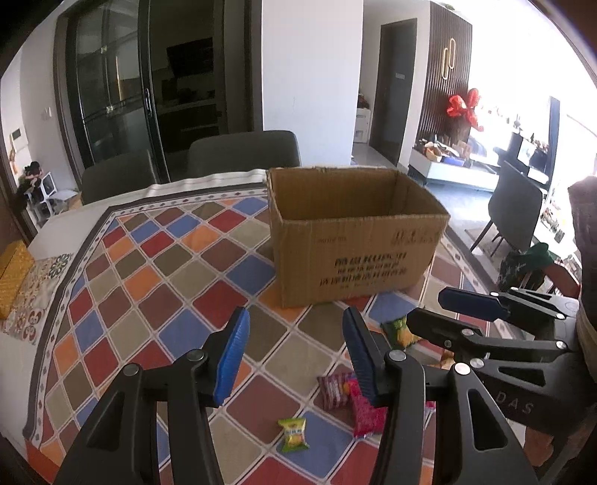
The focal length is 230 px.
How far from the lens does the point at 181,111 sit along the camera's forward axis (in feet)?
8.004

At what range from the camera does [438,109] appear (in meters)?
1.808

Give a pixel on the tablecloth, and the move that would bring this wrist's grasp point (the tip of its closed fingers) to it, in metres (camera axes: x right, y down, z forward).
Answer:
(156, 269), offset (-0.262, -0.006, 0.245)

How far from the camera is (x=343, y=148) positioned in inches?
55.78

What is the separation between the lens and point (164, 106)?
7.920ft

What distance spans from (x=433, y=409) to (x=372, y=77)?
12.645 ft

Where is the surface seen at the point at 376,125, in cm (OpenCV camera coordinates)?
(124.3, -198.6, 299.0)

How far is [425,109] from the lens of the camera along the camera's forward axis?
6.044ft

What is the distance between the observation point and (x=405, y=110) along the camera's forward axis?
2273mm

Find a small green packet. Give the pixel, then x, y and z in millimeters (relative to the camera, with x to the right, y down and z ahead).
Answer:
(293, 434), at (-3, 194, 191)

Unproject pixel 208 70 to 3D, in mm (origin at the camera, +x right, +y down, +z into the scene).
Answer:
(-1242, -2594, 2291)

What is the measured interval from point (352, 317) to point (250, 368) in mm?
213

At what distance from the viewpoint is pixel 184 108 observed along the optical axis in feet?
7.924

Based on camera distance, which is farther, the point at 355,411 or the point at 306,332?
the point at 306,332

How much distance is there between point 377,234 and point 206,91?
3.498 meters

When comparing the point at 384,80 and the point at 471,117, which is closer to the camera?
the point at 471,117

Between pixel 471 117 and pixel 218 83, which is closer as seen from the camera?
pixel 218 83

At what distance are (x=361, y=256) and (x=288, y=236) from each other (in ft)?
0.316

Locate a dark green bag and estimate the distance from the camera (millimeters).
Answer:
(398, 329), 290 millimeters

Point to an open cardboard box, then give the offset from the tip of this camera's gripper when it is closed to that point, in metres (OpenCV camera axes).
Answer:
(355, 246), offset (0.067, -0.043, 0.123)

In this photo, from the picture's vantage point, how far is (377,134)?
3.079 metres
